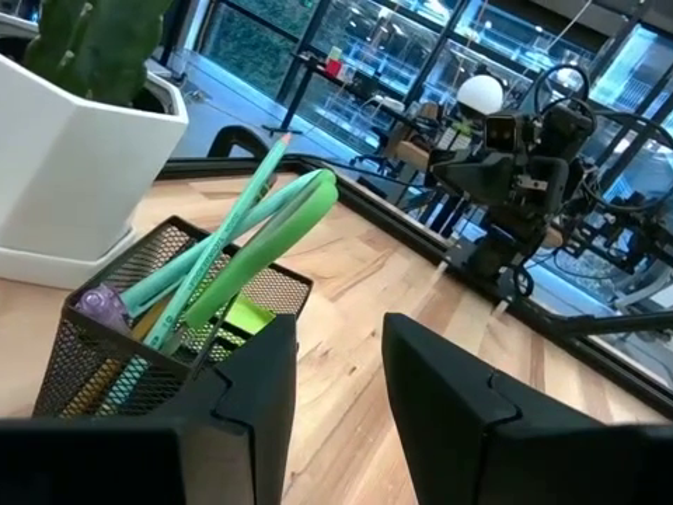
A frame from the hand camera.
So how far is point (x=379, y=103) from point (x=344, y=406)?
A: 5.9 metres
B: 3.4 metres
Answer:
B
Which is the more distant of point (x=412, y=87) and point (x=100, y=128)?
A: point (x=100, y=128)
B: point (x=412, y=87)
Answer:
B
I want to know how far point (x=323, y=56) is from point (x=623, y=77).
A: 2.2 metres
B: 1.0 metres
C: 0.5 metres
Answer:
A
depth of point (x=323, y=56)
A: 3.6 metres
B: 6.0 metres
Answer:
A
